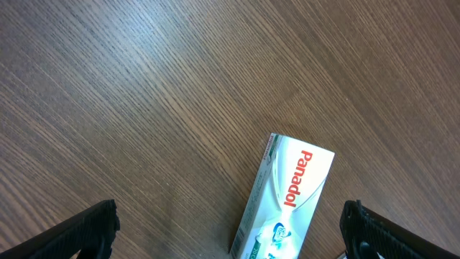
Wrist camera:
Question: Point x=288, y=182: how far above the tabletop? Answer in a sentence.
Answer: Measured up from the tabletop, point x=288, y=182 is at 2.4 cm.

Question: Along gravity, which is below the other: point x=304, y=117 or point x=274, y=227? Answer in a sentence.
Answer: The one that's lower is point x=304, y=117.

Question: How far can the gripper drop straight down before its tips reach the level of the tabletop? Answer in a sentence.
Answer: To bring its tips level with the tabletop, the hand must descend 10.8 cm.

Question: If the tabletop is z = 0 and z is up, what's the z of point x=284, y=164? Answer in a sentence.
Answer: Measured up from the tabletop, point x=284, y=164 is at 2.4 cm.

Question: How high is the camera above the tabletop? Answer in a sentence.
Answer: The lens's height over the tabletop is 19.9 cm.

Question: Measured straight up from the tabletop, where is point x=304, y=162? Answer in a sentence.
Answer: Measured up from the tabletop, point x=304, y=162 is at 2.4 cm.

